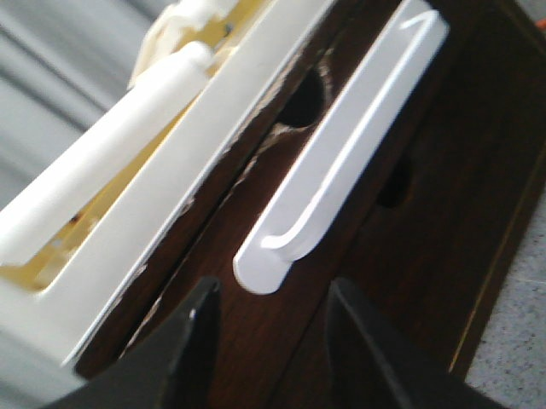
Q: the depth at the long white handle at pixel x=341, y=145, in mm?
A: Its depth is about 220 millimetres.
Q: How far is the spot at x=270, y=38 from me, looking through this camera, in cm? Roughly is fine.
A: That's 24 centimetres.
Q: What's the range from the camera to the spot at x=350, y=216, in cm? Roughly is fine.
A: Roughly 24 centimetres from the viewpoint.
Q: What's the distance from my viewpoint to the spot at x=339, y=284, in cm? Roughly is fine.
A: 11 centimetres.
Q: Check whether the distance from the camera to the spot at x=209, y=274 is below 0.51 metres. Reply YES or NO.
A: YES
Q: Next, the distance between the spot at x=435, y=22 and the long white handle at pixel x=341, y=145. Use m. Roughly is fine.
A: Roughly 0.09 metres in a straight line.
